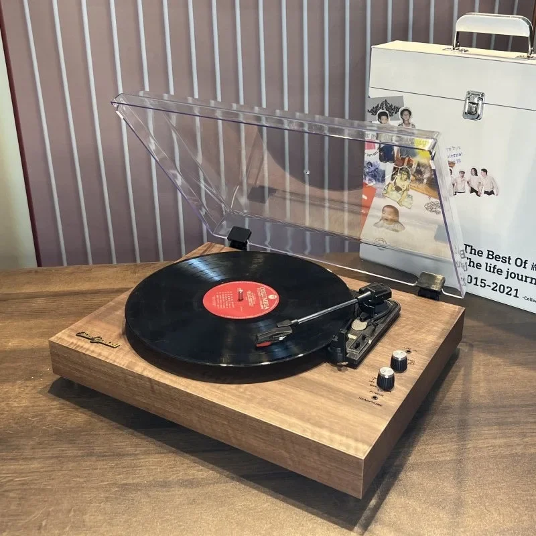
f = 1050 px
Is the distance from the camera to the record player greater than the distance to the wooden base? Yes.
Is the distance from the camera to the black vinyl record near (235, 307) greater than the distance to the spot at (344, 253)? No.
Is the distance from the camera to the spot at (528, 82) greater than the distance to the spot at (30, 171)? No.
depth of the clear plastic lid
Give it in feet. Roughly 4.9 feet from the viewpoint.
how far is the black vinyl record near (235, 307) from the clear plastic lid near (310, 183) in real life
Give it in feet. Roughly 0.8 feet.
